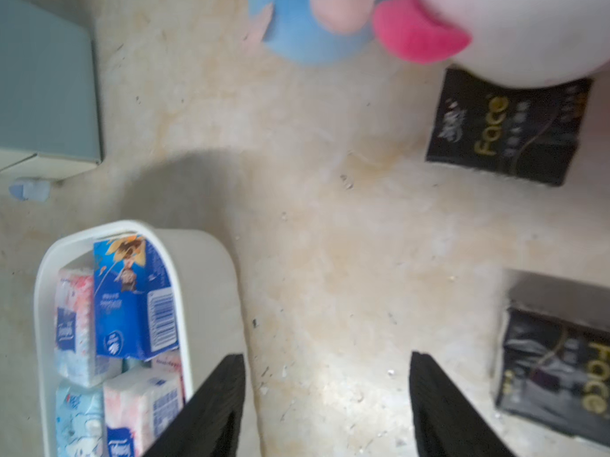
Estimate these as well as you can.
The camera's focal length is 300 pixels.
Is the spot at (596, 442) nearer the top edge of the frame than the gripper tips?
No.

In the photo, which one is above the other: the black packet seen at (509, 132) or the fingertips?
In the photo, the black packet seen at (509, 132) is above the fingertips.

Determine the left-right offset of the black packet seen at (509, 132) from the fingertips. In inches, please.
3.6 in right, approximately.

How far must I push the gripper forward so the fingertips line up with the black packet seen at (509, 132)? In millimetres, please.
Around 77 mm forward.

